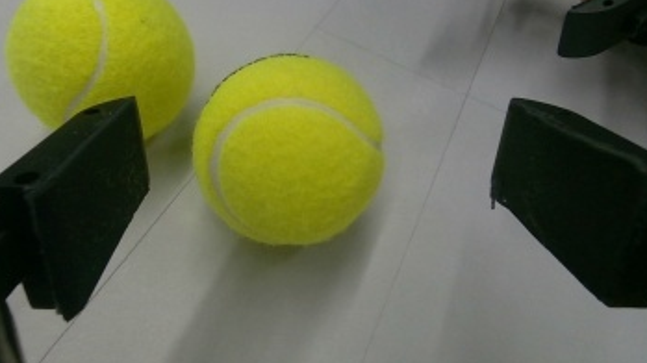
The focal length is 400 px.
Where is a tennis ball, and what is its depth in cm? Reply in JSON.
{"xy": [290, 162], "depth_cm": 11.4}
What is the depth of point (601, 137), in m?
0.061
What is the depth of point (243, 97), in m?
0.120
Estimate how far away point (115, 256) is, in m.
0.148
